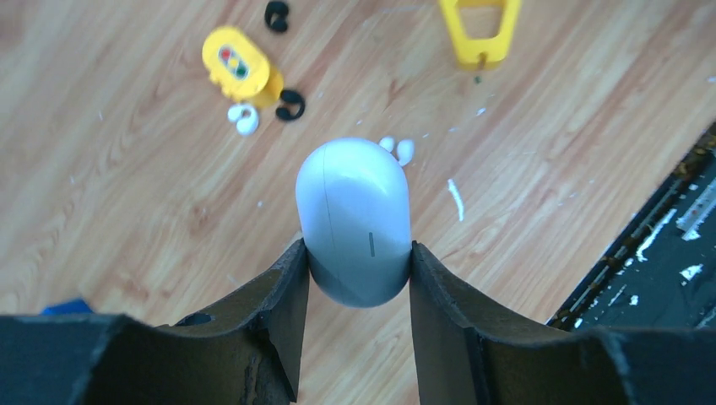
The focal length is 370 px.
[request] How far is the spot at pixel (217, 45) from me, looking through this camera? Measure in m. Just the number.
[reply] 0.282
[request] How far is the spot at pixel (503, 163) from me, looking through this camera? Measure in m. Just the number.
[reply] 0.281
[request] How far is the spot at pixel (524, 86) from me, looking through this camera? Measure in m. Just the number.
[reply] 0.281
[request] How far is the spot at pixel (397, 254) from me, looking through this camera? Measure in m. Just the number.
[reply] 0.127
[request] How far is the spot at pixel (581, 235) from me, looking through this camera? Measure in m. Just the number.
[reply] 0.272
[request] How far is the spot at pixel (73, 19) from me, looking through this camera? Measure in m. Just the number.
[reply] 0.337
